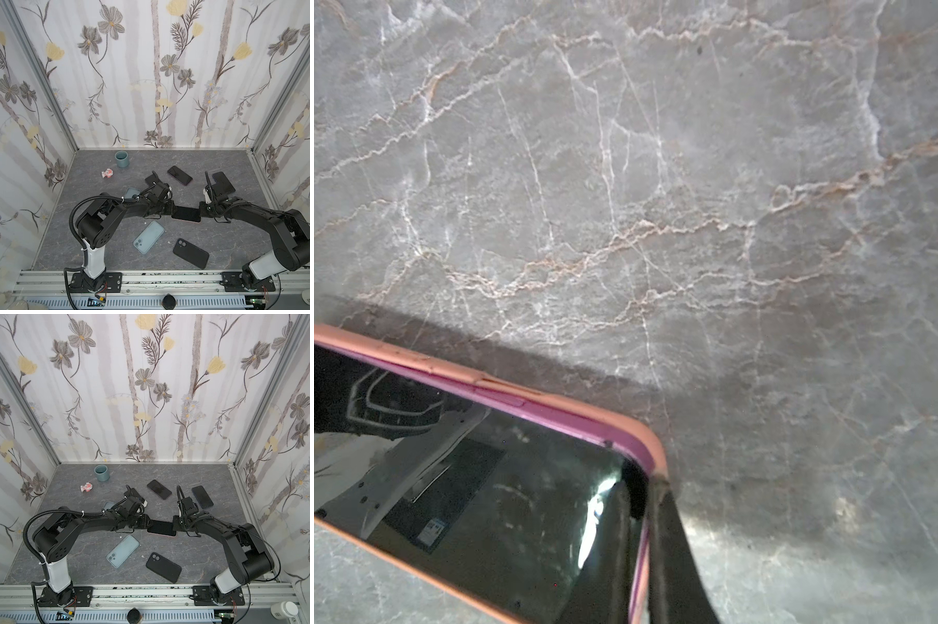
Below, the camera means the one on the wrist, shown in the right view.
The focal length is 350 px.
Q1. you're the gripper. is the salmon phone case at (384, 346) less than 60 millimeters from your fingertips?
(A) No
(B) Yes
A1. (A) No

